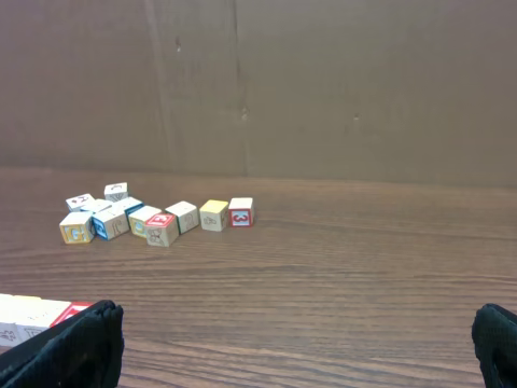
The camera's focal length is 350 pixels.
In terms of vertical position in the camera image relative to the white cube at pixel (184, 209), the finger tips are further down.
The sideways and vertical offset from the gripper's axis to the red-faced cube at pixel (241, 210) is 9.0 cm left and 14.7 cm down.
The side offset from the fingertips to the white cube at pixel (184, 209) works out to 16.7 cm left.
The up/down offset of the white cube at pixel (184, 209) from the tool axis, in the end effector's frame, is 14.4 cm down.
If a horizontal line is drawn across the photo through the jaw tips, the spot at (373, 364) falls below it.
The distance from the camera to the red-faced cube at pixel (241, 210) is 47.3 cm.
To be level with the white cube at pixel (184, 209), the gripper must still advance 34.4 cm.
